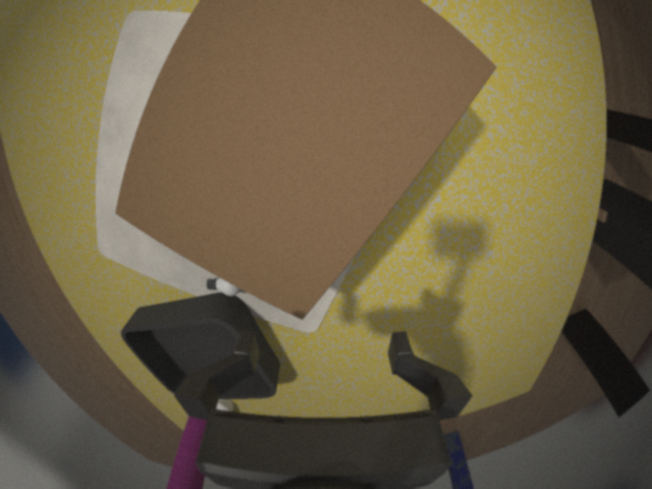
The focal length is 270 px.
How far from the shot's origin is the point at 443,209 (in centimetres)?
23.8

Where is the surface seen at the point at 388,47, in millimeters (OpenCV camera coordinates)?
(32, -99, 110)

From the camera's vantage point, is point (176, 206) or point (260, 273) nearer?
point (176, 206)

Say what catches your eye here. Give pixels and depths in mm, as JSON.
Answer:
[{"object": "tray", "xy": [199, 341], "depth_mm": 318}, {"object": "box", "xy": [292, 134], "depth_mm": 133}, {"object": "bulb", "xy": [222, 286], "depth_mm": 252}]

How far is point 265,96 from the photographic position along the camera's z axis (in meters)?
0.123

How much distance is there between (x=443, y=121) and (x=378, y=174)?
0.155ft

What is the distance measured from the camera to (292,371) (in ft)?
1.142

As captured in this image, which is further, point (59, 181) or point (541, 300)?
point (541, 300)

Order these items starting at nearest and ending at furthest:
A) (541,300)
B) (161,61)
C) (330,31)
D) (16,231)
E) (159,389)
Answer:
1. (330,31)
2. (161,61)
3. (541,300)
4. (159,389)
5. (16,231)

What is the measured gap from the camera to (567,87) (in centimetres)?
16.9

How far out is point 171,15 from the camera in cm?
15.1

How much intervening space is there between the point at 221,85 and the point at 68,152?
257mm

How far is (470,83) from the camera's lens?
116 mm

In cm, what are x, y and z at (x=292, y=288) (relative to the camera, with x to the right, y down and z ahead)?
(-2.2, 2.9, 17.8)

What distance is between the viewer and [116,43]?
6.16 inches

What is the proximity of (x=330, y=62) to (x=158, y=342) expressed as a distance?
1.302ft

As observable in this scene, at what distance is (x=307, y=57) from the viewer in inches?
4.49

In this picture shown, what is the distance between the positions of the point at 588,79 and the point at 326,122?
31.3 cm
